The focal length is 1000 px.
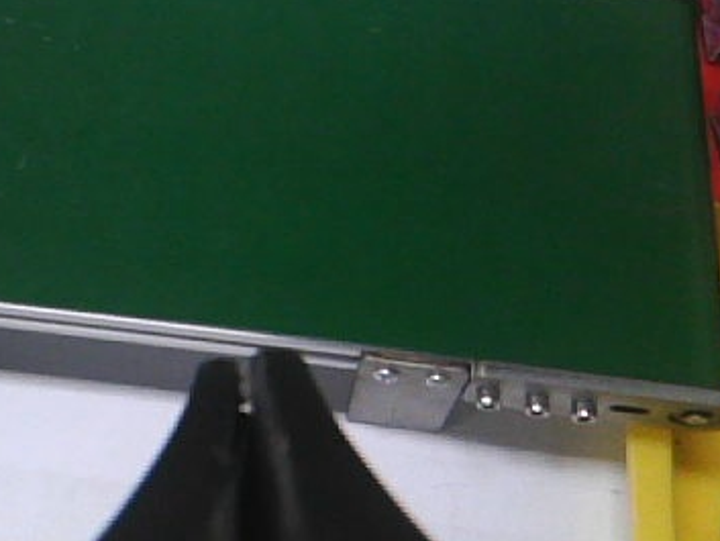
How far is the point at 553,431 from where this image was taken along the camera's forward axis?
0.379 m

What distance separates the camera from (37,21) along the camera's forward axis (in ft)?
1.135

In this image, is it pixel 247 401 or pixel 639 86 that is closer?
pixel 247 401

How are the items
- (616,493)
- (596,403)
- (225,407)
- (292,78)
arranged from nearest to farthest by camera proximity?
(225,407)
(596,403)
(292,78)
(616,493)

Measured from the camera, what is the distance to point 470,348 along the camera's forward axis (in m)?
0.314

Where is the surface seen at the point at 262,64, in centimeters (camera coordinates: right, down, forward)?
(-3.4, -7.2, 34.7)

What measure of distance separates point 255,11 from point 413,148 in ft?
0.254

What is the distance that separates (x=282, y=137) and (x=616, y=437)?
161 millimetres

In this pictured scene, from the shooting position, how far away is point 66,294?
30.8 centimetres

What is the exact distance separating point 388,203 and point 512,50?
77 mm

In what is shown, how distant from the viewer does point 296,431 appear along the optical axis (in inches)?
3.73

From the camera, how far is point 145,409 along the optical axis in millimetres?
369

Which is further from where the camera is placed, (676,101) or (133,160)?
(676,101)

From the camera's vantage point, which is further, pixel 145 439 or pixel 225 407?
pixel 145 439

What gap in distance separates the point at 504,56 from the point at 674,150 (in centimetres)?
6.4

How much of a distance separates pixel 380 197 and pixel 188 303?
0.072 metres

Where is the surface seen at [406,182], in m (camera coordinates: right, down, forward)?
(0.016, -0.029, 0.335)

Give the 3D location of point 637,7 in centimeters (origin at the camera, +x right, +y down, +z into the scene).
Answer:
(9.9, -9.5, 36.9)

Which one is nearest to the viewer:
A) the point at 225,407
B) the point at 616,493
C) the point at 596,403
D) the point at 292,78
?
the point at 225,407

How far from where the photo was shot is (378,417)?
0.364m

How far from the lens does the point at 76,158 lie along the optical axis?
1.071 feet

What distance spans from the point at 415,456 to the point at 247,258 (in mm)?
102

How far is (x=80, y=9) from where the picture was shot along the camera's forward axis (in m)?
0.349
